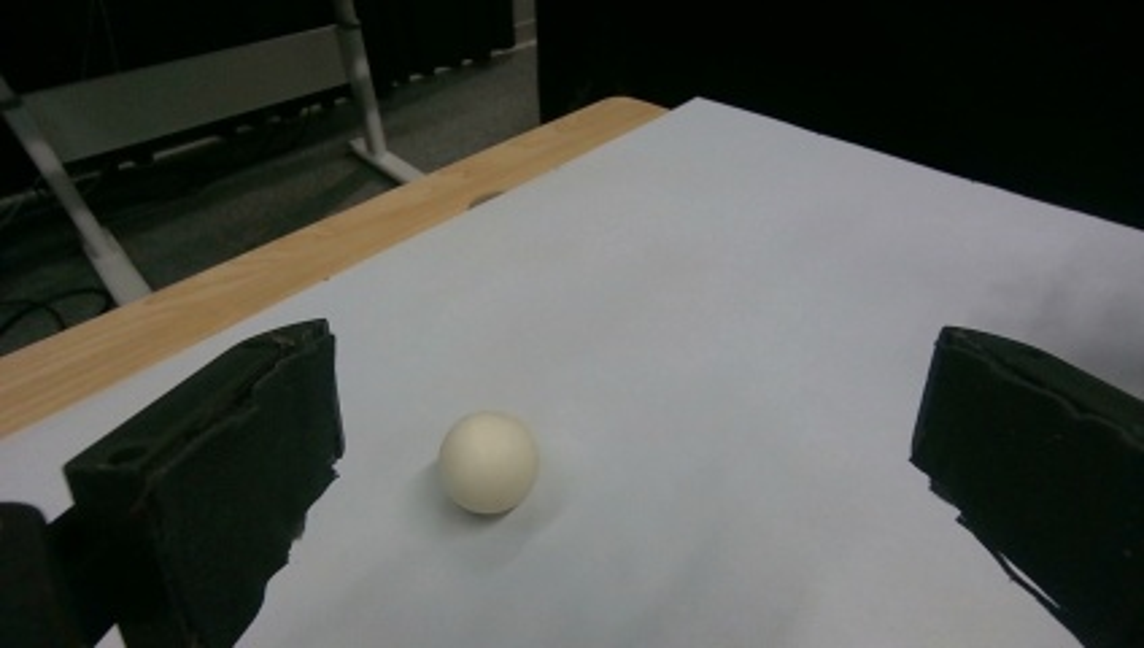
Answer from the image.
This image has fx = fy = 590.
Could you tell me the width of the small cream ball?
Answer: about 3.7 centimeters
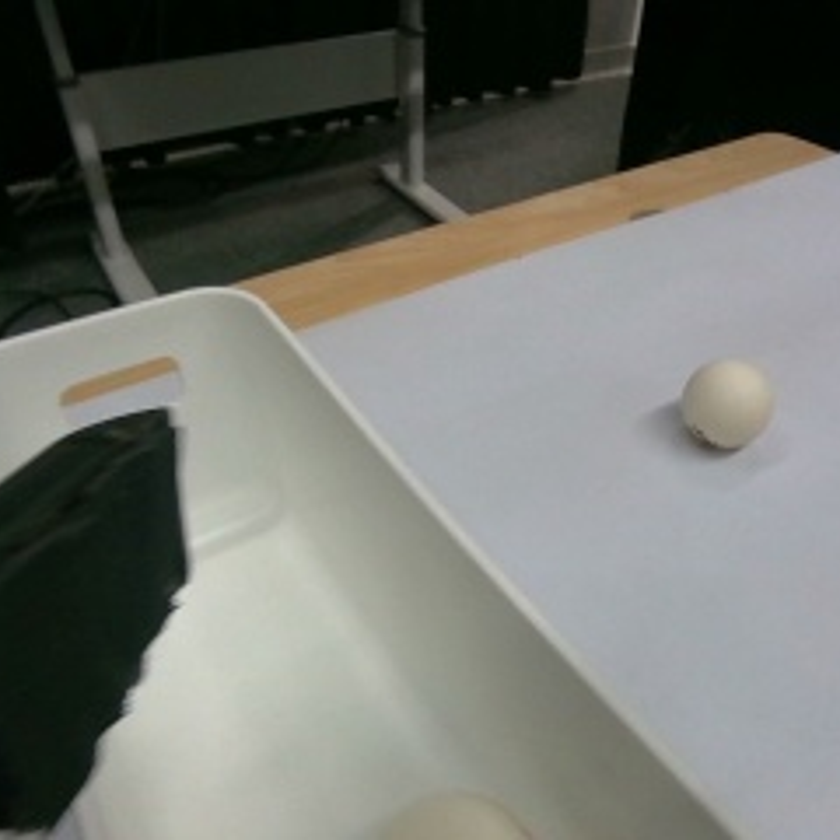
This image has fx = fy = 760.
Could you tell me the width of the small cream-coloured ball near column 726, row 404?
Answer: about 3.9 centimeters
